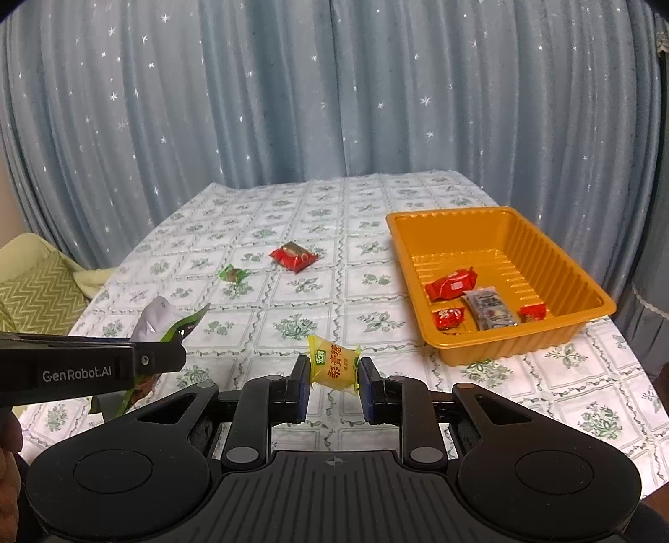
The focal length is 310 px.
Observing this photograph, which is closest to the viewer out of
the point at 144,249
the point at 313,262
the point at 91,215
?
the point at 313,262

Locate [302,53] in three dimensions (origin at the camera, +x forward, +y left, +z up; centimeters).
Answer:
(70.2, 8.6, 59.6)

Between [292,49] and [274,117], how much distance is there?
0.786 feet

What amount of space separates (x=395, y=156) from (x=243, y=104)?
0.49 m

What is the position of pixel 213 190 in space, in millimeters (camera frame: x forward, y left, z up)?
(893, 370, 254)

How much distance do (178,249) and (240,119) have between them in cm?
48.9

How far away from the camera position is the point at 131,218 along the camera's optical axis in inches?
40.03

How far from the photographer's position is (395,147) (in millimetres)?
905

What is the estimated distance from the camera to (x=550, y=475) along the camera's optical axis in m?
0.04

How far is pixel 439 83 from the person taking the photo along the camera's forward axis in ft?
2.42

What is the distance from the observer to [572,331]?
255 mm

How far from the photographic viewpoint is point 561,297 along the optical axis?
1.001 ft

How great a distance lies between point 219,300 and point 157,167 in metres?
0.77

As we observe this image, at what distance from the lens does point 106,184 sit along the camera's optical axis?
97.5 centimetres

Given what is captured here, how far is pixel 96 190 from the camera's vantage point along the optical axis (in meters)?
0.96

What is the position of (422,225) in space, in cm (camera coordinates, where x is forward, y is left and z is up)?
(45.3, -13.1, 6.9)

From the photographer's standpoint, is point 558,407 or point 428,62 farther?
point 428,62

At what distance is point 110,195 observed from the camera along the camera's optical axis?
3.299 ft

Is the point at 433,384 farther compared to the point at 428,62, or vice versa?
the point at 428,62

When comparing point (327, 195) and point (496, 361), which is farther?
point (327, 195)

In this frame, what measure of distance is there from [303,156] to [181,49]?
547 millimetres

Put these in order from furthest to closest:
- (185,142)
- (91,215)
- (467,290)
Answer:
(91,215), (185,142), (467,290)

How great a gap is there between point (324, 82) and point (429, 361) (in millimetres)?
773
